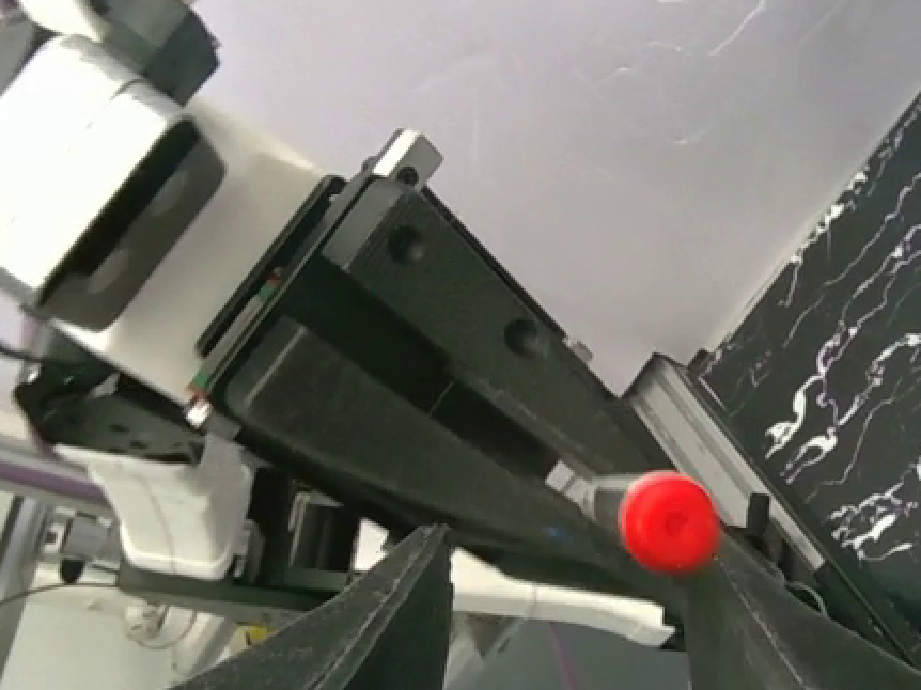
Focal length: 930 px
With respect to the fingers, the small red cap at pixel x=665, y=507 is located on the right.
